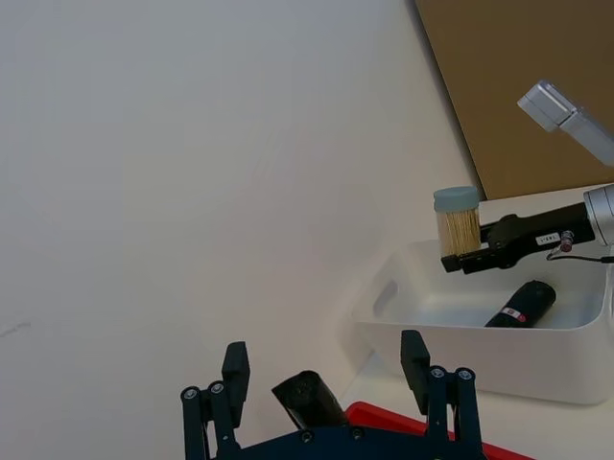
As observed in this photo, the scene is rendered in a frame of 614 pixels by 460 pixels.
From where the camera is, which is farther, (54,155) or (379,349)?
(379,349)

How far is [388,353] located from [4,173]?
48.4 cm

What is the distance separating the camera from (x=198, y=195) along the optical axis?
0.447 m

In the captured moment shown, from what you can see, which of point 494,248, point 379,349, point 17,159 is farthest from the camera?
point 379,349

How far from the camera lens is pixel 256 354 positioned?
47.8cm

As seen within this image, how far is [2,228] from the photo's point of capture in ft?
1.073

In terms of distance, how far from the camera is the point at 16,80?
342 millimetres

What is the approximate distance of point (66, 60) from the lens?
0.369m

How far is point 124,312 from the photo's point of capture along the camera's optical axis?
383 millimetres

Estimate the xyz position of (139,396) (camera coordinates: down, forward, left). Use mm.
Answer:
(176, 383, 173)

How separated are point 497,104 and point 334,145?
0.367 m

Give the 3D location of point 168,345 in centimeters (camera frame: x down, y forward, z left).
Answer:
(13.2, 40.8, 15.2)

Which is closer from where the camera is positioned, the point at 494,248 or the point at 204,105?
the point at 494,248

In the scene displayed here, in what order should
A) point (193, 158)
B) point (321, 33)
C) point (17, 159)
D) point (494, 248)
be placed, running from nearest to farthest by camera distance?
point (17, 159) → point (494, 248) → point (193, 158) → point (321, 33)

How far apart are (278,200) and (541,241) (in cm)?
31.6

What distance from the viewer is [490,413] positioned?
45.3 centimetres

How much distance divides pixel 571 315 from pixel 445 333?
0.672 ft

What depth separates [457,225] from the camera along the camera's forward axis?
0.435 m

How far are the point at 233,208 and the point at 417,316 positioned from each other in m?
0.357

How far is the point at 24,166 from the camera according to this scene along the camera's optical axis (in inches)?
13.42

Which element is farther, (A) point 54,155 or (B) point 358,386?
(B) point 358,386

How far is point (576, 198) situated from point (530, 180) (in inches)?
3.55

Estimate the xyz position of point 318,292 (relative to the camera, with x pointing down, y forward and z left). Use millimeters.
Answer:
(101, 557, -15)
